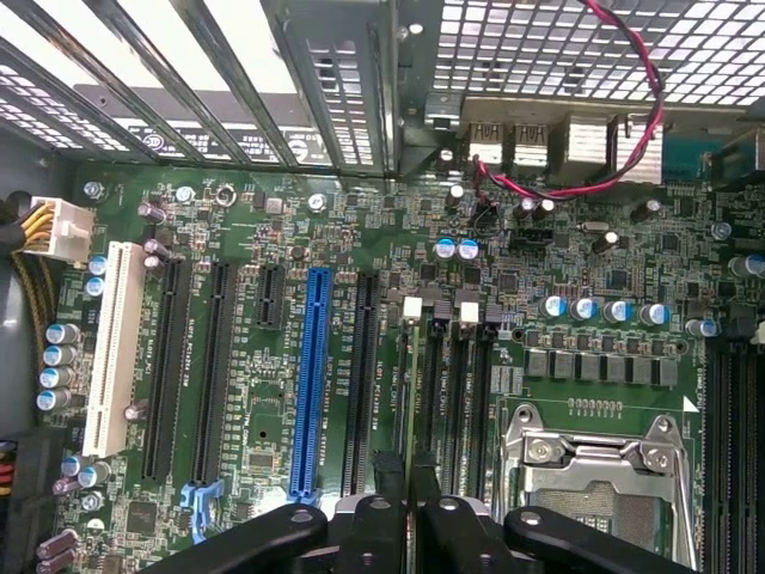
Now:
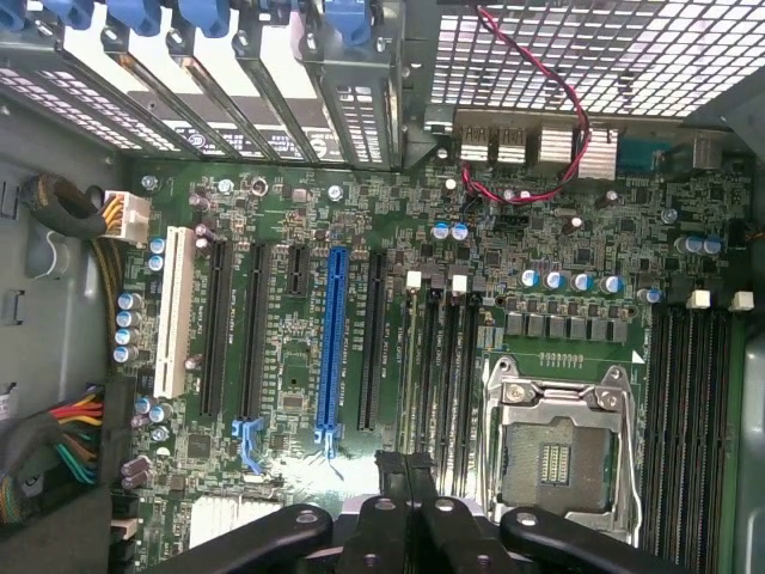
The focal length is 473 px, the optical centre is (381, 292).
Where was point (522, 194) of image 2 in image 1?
[544, 203]
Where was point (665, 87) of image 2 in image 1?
[735, 60]
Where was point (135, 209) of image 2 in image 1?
[70, 220]
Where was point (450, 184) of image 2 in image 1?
[456, 192]
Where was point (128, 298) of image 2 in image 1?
[59, 329]
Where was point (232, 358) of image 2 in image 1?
[186, 404]
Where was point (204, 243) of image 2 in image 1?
[155, 262]
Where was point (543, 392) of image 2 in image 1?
[574, 450]
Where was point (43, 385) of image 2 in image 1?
out of view
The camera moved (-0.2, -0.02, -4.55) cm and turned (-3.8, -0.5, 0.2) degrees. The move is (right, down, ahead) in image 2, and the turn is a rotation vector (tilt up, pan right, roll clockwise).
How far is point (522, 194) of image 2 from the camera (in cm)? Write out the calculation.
Same point in image 1: (544, 203)
Lens distortion: small
With the camera's turn undone = (544, 203) rotated by (3.8, 0.5, -0.2) degrees = (551, 169)
Shift in x = 551 − 522 = 29 px
Pixels from centre = 551 − 381 = 170 px
Depth = (focal length × move right − pixels from centre × move ahead) ÷ shift = (473 × (-0.2) − 170 × (-4.55)) ÷ 29 = (-94.6 − (-773.5)) ÷ 29 = 678.9 ÷ 29 = 23.4 cm
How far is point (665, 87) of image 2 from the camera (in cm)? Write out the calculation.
Same point in image 1: (735, 60)
Lens distortion: small
With the camera's turn undone = (735, 60) rotated by (3.8, 0.5, -0.2) degrees = (754, 17)
Shift in x = 754 − 665 = 89 px
Pixels from centre = 754 − 381 = 373 px
Depth = (focal length × move right − pixels from centre × move ahead) ÷ shift = (473 × (-0.2) − 373 × (-4.55)) ÷ 89 = (-94.6 − (-1697.15)) ÷ 89 = 1602.55 ÷ 89 = 18.0 cm
